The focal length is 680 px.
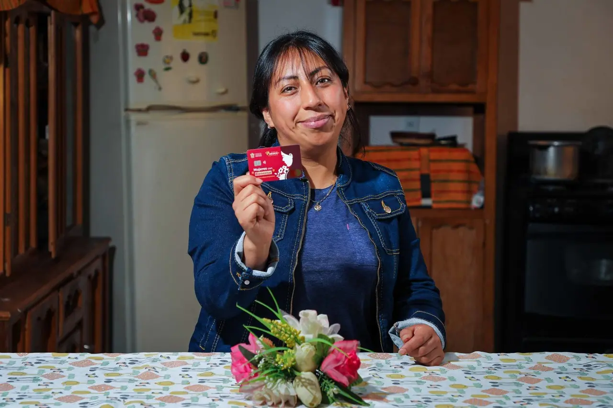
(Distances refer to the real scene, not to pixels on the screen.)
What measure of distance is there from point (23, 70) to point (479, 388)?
1.90 metres

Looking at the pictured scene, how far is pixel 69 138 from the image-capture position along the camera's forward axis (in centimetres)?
327

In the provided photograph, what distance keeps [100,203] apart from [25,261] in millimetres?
1085

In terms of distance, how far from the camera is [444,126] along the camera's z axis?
388 centimetres

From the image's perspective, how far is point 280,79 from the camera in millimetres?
1585

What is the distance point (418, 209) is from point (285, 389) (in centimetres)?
251

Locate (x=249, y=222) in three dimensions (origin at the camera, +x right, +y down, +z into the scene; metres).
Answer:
(-0.11, 0.03, 1.27)

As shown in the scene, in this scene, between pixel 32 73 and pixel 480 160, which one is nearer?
pixel 32 73

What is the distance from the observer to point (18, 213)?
2.40 meters

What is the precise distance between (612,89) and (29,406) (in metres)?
3.69

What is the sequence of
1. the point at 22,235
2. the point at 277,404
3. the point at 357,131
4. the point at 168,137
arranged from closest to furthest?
the point at 277,404
the point at 357,131
the point at 22,235
the point at 168,137

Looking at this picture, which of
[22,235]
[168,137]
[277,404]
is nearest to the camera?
[277,404]

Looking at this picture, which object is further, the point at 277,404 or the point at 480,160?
the point at 480,160

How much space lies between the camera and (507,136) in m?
3.81

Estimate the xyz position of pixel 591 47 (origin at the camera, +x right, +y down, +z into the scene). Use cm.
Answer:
(161, -89, 388)

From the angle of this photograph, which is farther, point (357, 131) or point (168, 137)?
point (168, 137)

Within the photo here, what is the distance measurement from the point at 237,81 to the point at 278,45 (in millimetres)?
1853

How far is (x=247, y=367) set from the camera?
3.59 ft

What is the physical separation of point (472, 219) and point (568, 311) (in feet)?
2.07

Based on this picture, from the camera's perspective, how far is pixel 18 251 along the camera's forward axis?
246 centimetres

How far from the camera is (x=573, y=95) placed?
3.89 metres

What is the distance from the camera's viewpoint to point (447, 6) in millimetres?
3420

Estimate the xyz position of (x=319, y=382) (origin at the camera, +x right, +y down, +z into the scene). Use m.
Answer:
(0.02, 0.28, 1.09)
